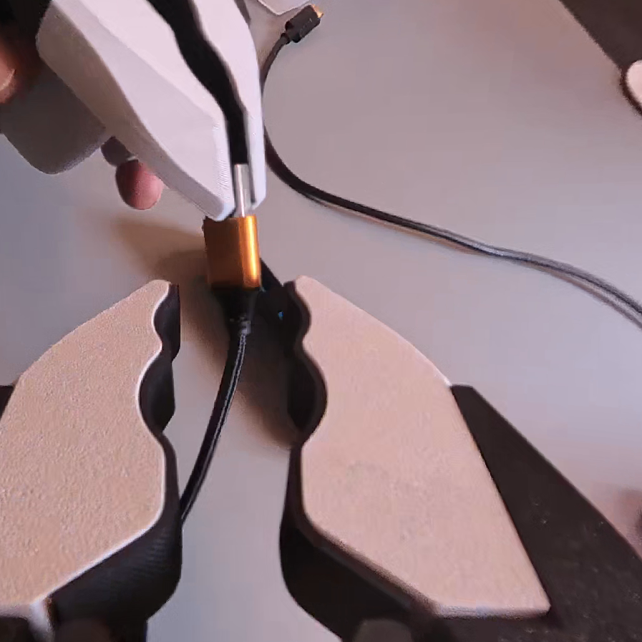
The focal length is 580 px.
1. Which is farther away in this picture, pixel (x=305, y=476) or the orange shell at pixel (x=232, y=254)?
orange shell at pixel (x=232, y=254)
2. I'd like the distance from the camera to pixel (x=331, y=184). Answer in cm. Digits only.
28.3
3. how far the orange shell at pixel (x=232, y=254) from pixel (x=134, y=499)
Answer in cm. Digits only.
8.0
4. Estimate the distance between the camera and pixel (x=164, y=164). Answer in cm. Digits only.
12.5
5. Distance of pixel (x=616, y=56) from the lens (cm)? Digits only.
42.7
6. Find the distance between pixel (x=21, y=506) and the camera. Answer in cm. Digits only.
6.8
7. Ranking pixel (x=627, y=278) and pixel (x=134, y=499) by distance from the camera, which comes out farther?
pixel (x=627, y=278)
